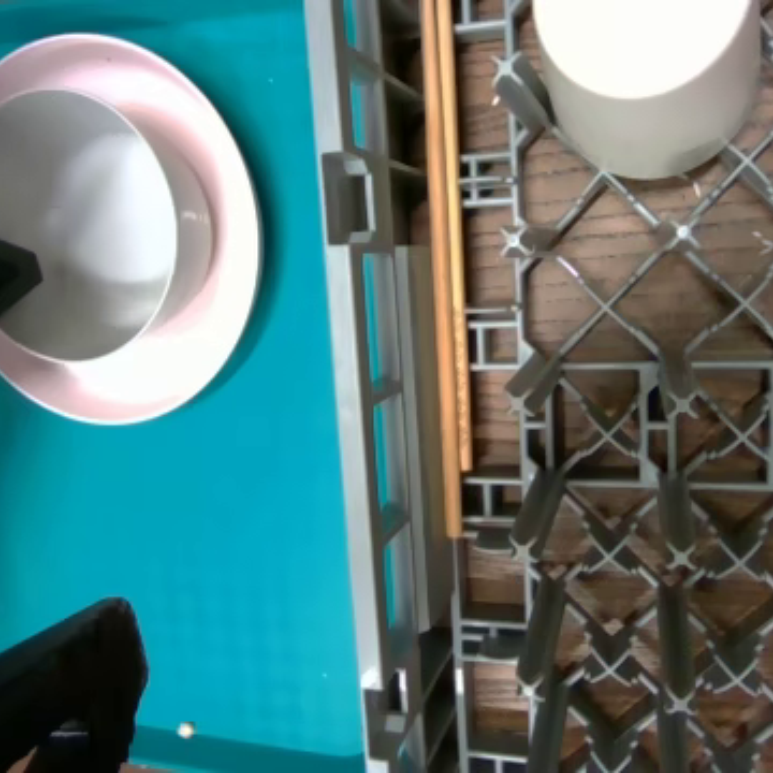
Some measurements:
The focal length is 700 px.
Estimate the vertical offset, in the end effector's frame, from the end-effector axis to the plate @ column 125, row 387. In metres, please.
Move 0.08 metres down.
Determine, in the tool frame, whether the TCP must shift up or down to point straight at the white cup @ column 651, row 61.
It's up.
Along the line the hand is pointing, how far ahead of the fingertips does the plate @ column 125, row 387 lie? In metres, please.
0.26 metres along the approach axis.
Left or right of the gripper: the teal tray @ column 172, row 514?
I'd say left.
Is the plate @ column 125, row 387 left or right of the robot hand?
Going by the photo, left.
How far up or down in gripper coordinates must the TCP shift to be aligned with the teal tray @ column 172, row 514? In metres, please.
Go 0.15 metres down.
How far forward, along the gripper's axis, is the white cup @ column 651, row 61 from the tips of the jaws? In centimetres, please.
Roughly 13 centimetres.
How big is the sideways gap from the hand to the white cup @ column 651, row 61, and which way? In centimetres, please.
I'd say 5 centimetres right.
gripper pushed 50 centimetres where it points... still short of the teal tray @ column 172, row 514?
No.
